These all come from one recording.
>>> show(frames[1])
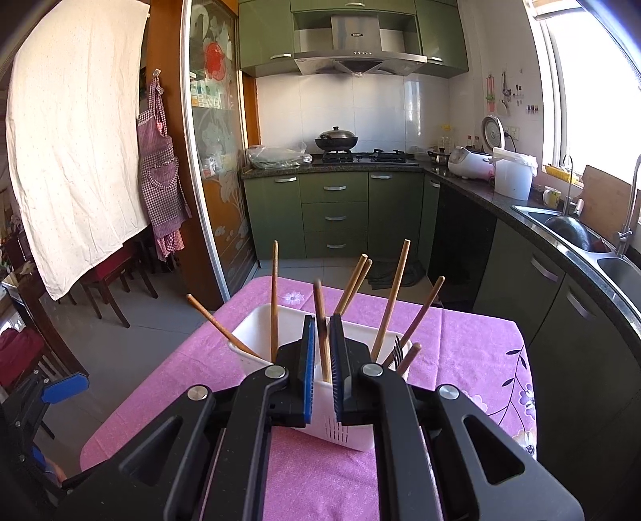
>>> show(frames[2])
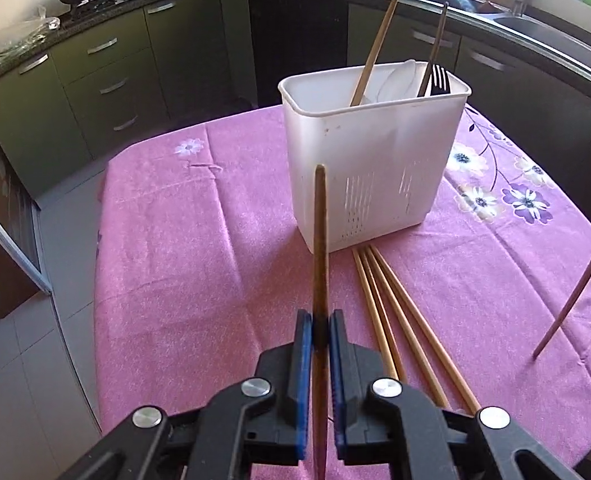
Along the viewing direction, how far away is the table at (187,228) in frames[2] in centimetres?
36.4 centimeters, roughly.

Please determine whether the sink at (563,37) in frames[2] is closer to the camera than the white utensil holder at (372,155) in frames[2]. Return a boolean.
false

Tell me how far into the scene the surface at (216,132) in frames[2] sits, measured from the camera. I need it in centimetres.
Close to 48.2 centimeters.

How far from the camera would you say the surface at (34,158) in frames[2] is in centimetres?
Roughly 130.7 centimeters from the viewpoint.

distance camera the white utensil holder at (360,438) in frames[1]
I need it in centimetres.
I'd estimate 19.5 centimeters.

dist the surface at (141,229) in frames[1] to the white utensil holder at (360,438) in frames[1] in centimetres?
Approximately 135.6 centimeters.

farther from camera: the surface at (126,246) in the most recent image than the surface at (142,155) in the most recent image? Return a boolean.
false

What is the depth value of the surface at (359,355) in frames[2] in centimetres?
Approximately 9.3 centimeters.

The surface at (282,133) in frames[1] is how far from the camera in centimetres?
Close to 191.7 centimeters.

